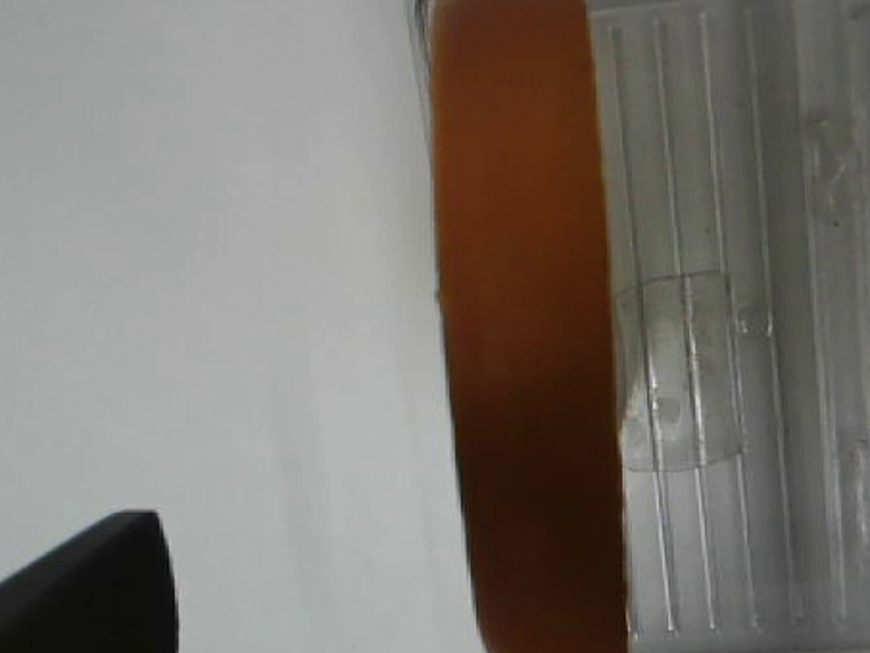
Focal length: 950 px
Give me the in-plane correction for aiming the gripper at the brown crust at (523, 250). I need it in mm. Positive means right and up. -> (-3, 44)
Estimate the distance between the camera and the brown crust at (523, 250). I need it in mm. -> 99
